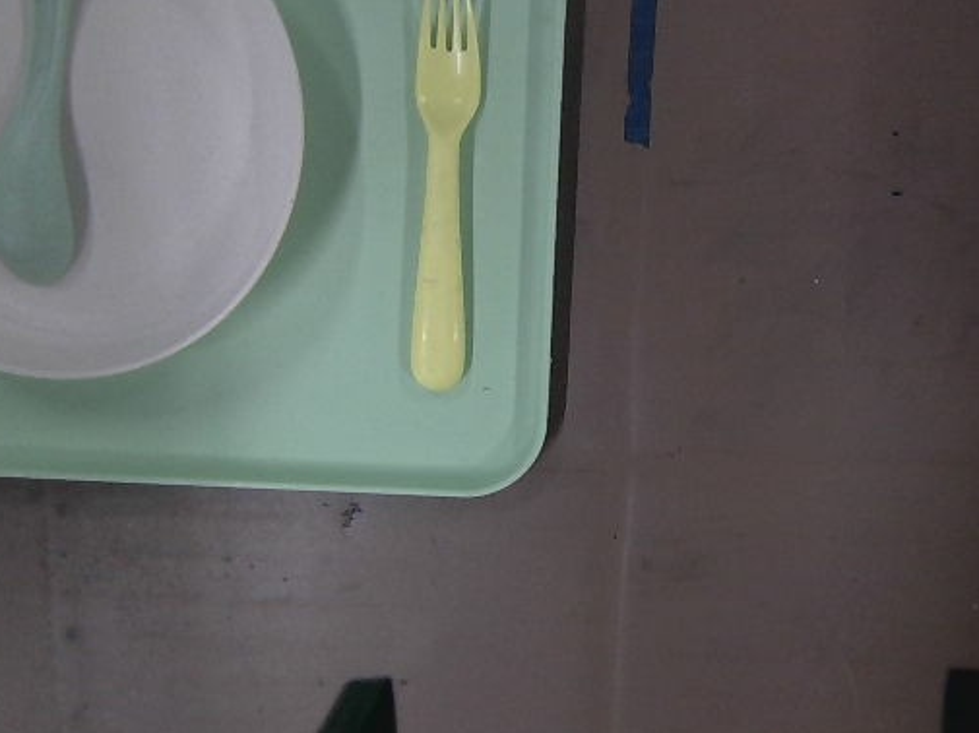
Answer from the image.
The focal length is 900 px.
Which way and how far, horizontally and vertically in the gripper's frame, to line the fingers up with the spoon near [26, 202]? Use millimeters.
The sideways and vertical offset from the gripper's axis to the spoon near [26, 202] is 240 millimeters left and 101 millimeters up.
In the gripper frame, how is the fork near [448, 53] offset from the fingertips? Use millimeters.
The fingertips will meet the fork near [448, 53] after a gripper-frame move of 70 millimeters left, 158 millimeters up and 210 millimeters forward.
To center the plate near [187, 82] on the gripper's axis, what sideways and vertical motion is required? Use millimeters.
The sideways and vertical offset from the gripper's axis to the plate near [187, 82] is 173 millimeters left and 148 millimeters up.
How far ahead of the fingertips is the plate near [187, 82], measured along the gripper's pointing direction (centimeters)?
The remaining forward travel before the fingers are even with the plate near [187, 82] is 20.9 centimeters.
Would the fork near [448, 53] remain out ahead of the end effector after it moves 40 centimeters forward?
no
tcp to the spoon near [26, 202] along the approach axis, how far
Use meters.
For the fingertips to be even with the spoon near [26, 202], the arm must advance 0.209 meters.
